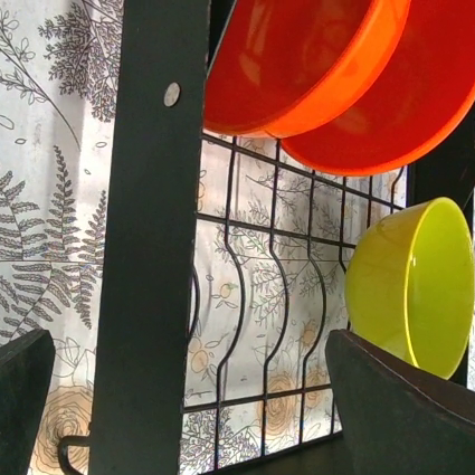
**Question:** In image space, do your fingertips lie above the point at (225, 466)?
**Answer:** yes

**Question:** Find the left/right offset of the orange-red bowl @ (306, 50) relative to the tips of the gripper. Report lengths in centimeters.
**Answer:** right: 4.9 centimeters

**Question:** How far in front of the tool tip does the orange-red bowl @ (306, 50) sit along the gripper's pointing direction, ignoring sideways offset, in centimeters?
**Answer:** ~12.5 centimeters

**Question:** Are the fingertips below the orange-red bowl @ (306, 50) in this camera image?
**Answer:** yes

